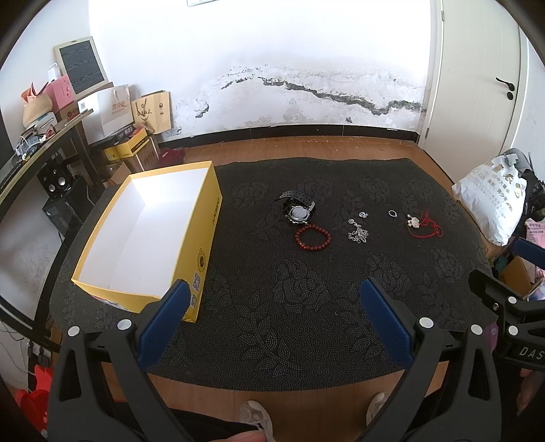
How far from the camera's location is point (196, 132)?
1.606 meters

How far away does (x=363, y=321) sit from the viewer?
0.918 ft

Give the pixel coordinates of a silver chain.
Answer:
(357,234)

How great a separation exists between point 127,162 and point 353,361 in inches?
62.38

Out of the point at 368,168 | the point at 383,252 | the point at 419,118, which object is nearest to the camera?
the point at 383,252

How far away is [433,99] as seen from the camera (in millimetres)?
1160

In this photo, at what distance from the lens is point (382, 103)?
139.8 centimetres

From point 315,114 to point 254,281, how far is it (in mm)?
1568

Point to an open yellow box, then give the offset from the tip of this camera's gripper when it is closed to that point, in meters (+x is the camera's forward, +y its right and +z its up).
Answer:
(204, 245), offset (0.226, -0.122, -0.010)

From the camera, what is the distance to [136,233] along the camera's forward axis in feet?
1.416

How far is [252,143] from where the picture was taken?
162.1 centimetres

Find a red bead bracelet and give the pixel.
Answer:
(312, 237)

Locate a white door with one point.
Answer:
(477, 75)

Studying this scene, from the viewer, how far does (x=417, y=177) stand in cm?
52.1

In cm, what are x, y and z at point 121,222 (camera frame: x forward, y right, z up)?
(40.0, -36.0, -0.6)

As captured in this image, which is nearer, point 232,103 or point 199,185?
point 199,185

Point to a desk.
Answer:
[44, 149]

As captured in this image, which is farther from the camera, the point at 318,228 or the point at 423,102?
the point at 423,102

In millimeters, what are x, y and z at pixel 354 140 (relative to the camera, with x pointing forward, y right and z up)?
(1597, 689, 682)

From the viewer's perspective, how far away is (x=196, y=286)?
1.007 feet

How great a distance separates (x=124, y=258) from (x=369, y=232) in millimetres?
542

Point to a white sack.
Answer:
[490, 201]

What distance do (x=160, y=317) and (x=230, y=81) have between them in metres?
1.671
